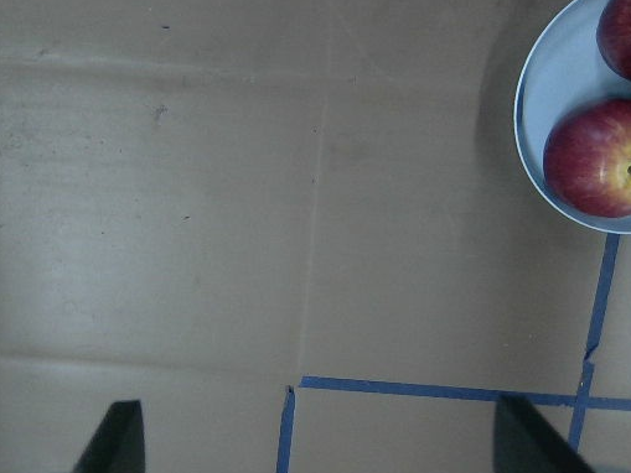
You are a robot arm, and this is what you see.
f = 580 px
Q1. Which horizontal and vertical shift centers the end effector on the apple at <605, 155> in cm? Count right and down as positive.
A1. [+19.6, -6.8]

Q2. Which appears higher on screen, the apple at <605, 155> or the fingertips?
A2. the apple at <605, 155>

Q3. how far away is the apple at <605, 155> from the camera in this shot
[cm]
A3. 36.2

